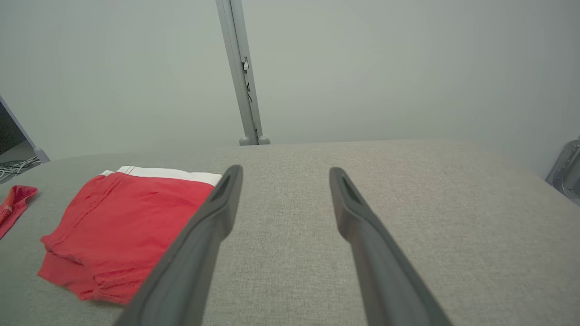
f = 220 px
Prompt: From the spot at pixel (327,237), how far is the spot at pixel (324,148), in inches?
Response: About 8.4 inches apart.

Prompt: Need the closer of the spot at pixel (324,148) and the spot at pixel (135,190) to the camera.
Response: Should be the spot at pixel (135,190).

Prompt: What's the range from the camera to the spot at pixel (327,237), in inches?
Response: Looks like 9.5 inches.

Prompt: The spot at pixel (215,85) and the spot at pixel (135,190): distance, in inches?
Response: Around 19.1 inches, point to point.

